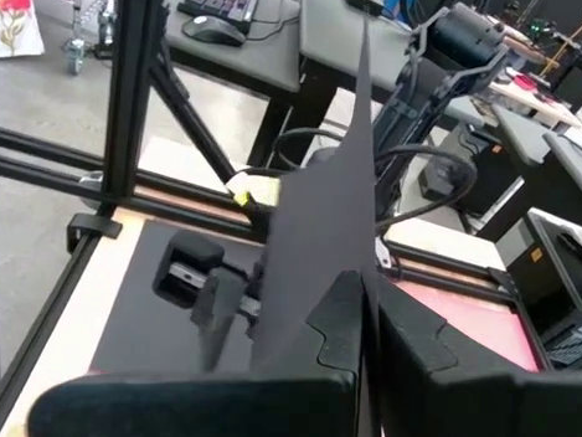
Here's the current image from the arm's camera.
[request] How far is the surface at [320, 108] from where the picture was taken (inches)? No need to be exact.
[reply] 35 in from the camera.
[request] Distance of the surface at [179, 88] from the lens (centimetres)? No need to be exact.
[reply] That's 49 cm.
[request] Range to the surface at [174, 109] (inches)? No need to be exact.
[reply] 20 in, roughly.
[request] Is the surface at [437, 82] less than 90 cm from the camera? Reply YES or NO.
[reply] YES
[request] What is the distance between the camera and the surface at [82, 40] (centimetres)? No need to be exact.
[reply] That's 212 cm.
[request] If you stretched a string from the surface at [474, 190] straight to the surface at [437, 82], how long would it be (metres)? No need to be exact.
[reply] About 2.24 m.
